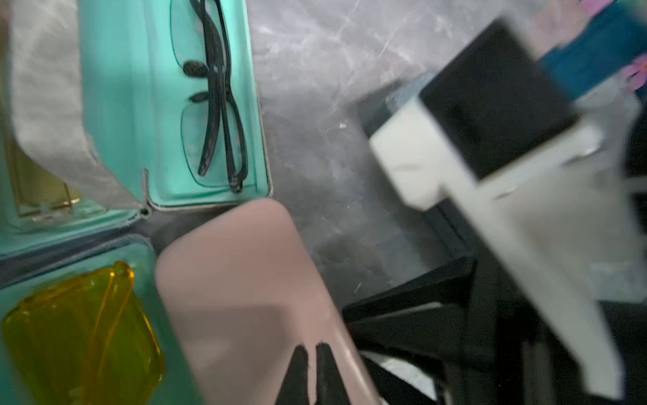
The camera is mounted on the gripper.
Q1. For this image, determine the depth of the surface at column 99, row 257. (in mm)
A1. I'd estimate 125 millimeters.

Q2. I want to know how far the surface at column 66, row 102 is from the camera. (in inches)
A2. Maybe 2.9 inches.

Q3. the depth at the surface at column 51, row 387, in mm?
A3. About 105 millimeters from the camera.

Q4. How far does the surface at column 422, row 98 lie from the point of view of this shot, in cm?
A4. I'd say 7.7 centimeters.

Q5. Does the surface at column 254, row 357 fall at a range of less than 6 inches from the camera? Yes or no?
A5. Yes.

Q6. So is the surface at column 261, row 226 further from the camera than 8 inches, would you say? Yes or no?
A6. No.

